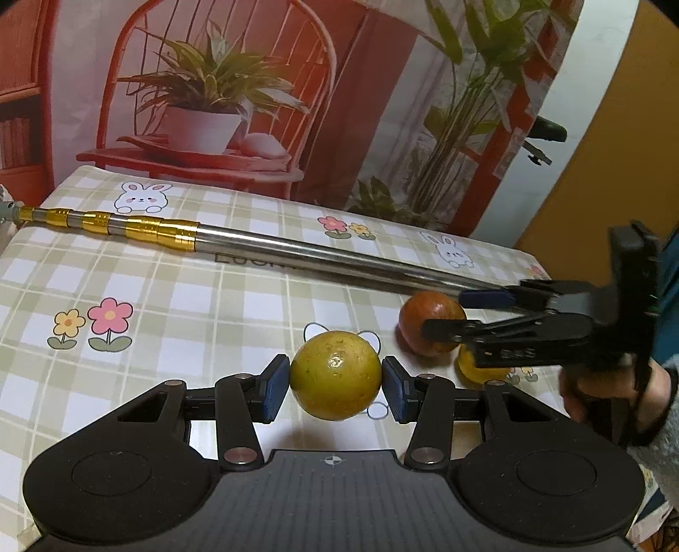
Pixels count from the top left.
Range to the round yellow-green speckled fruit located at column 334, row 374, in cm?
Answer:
Approximately 12.7 centimetres.
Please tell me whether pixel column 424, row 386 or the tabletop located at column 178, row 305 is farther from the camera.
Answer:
The tabletop located at column 178, row 305.
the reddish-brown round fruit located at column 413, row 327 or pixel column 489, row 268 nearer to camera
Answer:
The reddish-brown round fruit located at column 413, row 327.
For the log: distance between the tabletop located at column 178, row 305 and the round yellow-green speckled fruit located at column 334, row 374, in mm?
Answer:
Approximately 169 millimetres.
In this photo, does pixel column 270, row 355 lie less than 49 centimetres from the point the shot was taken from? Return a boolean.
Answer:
True
